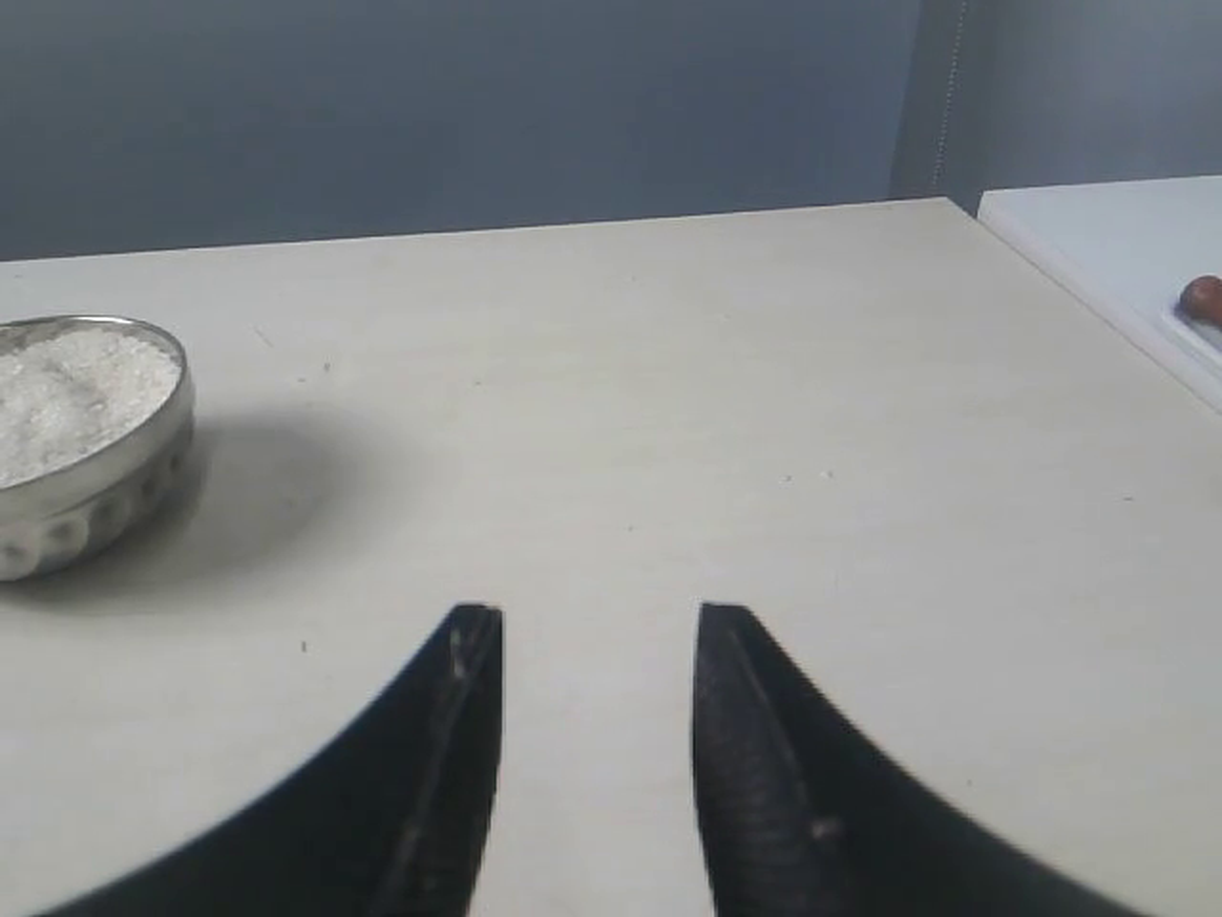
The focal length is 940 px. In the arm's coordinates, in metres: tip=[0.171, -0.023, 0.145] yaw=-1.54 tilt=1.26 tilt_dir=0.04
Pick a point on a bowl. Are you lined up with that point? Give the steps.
Bowl: pixel (65, 514)
Where the gripper would land if lowered straight down: below the picture
Offset right in the picture ≈ -0.201 m
Offset up in the picture ≈ 0.179 m
Picture right, in the arm's axes = (cos(yaw), sin(yaw)) = (cos(-1.54), sin(-1.54)) = (0.031, -1.000)
Picture up, in the arm's axes = (-sin(yaw), cos(yaw)) = (1.000, 0.031)
Move = offset right × picture right + offset up × picture up = -0.201 × (0.031, -1.000) + 0.179 × (1.000, 0.031) = (0.173, 0.207) m
New position = tip + move = (0.171, -0.023) + (0.173, 0.207) = (0.344, 0.184) m
Distance to move = √(0.173² + 0.207²) = 0.270 m
Lined up (within 0.02 m)? 0.270 ≥ 0.02, so no
